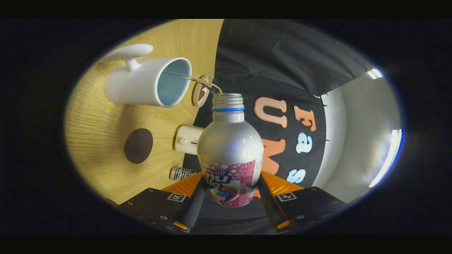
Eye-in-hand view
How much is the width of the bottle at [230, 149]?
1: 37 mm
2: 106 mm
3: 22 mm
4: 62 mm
4
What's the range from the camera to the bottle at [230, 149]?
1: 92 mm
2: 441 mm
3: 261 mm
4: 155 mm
1
